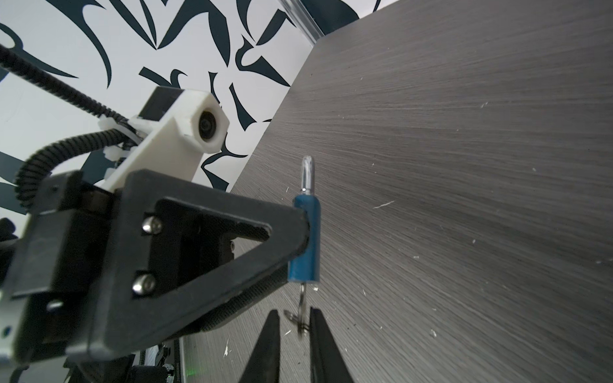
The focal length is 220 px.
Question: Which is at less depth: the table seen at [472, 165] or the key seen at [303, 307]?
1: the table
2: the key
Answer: 2

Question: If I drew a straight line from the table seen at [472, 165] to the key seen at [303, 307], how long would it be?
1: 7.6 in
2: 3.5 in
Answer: 1

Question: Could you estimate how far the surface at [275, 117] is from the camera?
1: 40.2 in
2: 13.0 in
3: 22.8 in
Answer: 3

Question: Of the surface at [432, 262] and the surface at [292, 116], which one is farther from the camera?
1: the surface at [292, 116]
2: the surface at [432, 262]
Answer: 1

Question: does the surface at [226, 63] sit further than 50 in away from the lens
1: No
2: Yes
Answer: 1

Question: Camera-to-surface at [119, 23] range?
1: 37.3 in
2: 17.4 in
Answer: 2

